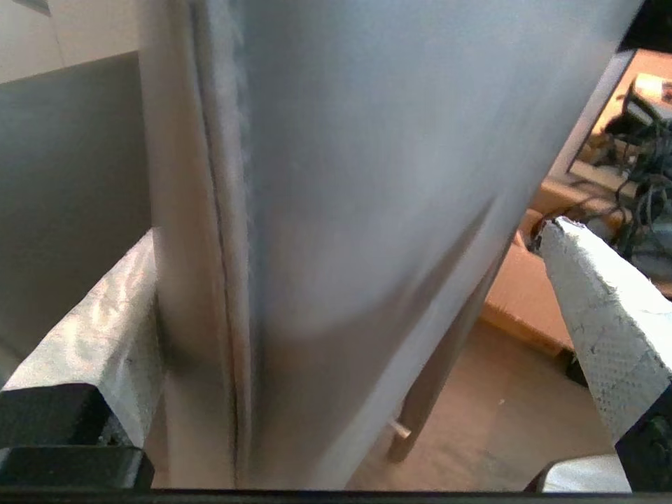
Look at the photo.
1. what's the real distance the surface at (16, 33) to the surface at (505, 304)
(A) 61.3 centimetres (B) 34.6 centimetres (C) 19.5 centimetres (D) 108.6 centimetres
D
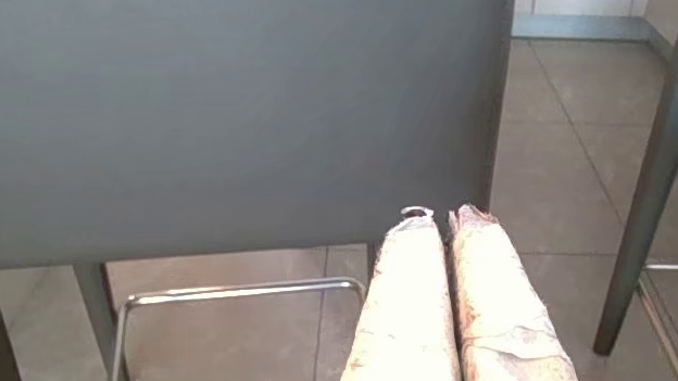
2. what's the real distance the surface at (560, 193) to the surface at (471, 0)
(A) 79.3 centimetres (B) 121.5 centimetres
B
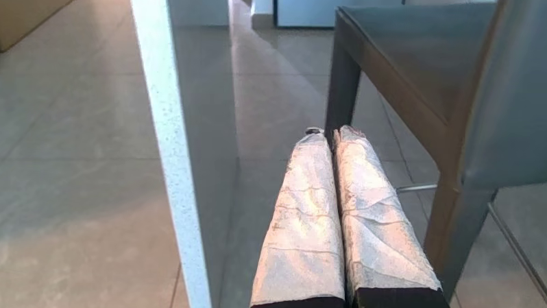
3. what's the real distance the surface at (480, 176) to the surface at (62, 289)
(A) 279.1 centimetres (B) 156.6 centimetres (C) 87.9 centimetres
C
